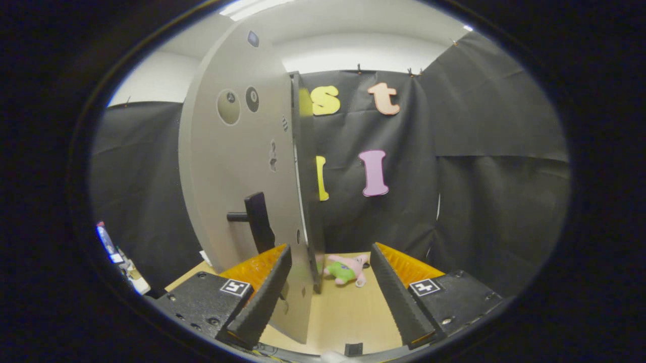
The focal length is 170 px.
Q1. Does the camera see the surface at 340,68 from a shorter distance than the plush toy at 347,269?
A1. No.

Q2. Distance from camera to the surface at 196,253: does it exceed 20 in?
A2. Yes.

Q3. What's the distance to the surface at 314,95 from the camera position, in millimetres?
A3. 959 mm.

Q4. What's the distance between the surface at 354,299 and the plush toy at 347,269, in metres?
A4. 0.167 m.

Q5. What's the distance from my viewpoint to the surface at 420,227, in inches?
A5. 39.6 in.

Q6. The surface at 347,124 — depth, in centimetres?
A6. 95.5 cm.

